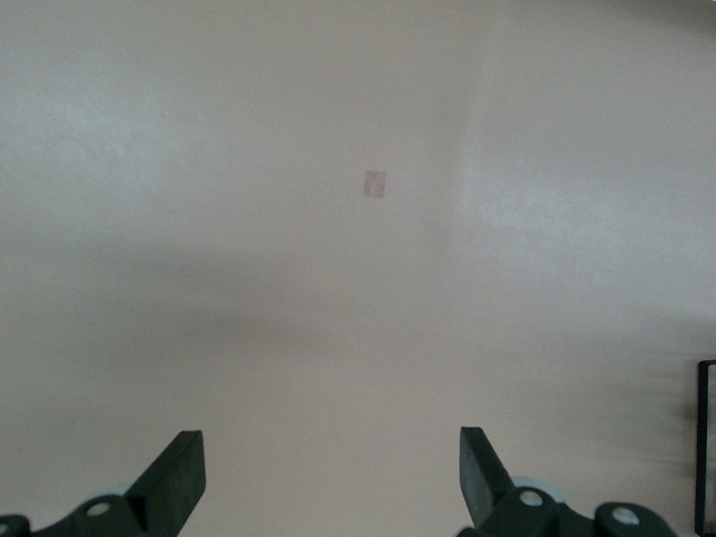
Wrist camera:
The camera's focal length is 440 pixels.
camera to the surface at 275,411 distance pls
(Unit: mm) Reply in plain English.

I'd say 529 mm.

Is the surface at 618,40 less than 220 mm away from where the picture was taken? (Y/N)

N

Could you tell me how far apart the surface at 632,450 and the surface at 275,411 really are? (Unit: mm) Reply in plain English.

It's about 445 mm.

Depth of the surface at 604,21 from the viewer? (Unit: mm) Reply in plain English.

487 mm, roughly.

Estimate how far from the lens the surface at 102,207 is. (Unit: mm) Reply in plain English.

Around 504 mm.

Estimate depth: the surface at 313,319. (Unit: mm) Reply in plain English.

It's roughly 518 mm from the lens.

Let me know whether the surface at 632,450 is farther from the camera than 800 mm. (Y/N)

N

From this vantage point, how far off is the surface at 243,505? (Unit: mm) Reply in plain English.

It's about 539 mm away.

